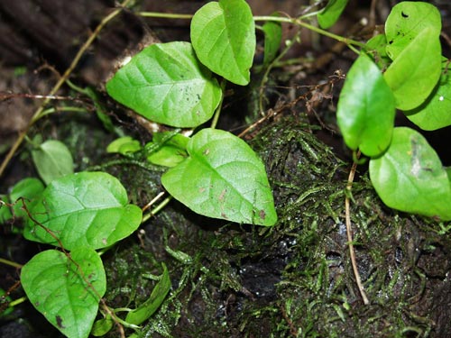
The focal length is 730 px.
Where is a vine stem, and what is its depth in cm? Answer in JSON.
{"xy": [267, 19], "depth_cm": 22.9}
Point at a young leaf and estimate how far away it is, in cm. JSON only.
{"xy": [167, 86], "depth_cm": 21.7}
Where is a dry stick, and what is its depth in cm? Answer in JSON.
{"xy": [350, 233], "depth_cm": 20.0}
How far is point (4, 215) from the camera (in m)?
0.248
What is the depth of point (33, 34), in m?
0.296
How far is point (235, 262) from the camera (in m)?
0.211
